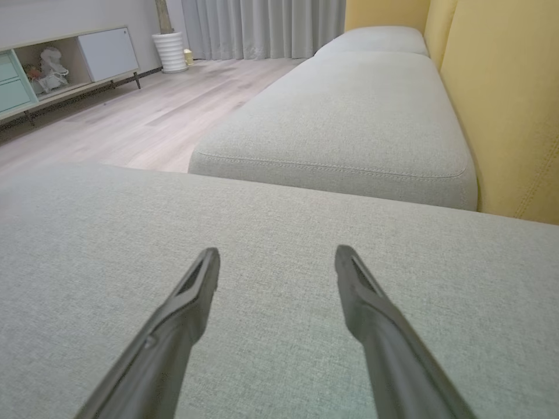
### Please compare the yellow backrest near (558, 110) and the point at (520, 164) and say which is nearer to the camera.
the yellow backrest near (558, 110)

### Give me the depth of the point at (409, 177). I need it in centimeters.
47.7 centimeters

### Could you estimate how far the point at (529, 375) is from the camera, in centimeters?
16.4 centimeters

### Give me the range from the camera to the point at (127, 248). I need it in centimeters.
28.2 centimeters

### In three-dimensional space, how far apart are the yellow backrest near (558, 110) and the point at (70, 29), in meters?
3.202 meters

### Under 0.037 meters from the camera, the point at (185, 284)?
nope

